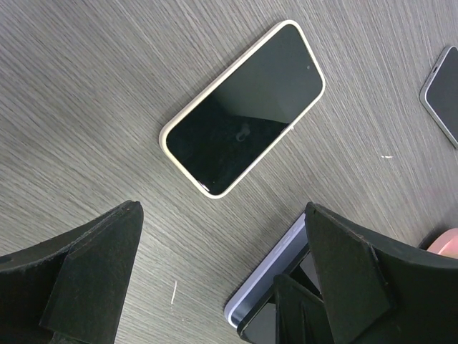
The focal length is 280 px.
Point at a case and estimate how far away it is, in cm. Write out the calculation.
Pixel: (243, 107)
Opposite edges: (182, 172), (311, 51)
Span in pixels = sqrt((311 - 182)^2 + (172 - 51)^2) = 177 px
True span ≈ 15.0 cm
Distance = focal length * true span / span in pixels = 280 * 15.0 / 177 = 23.7 cm
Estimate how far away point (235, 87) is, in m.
0.215
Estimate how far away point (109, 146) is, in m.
0.196
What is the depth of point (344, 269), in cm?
10.0
